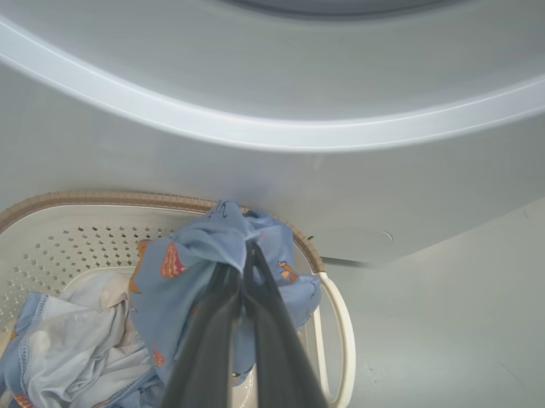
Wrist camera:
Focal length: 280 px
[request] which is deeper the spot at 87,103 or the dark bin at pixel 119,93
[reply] This image doesn't seem to have a dark bin in it.
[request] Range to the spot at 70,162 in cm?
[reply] About 20.2cm from the camera.
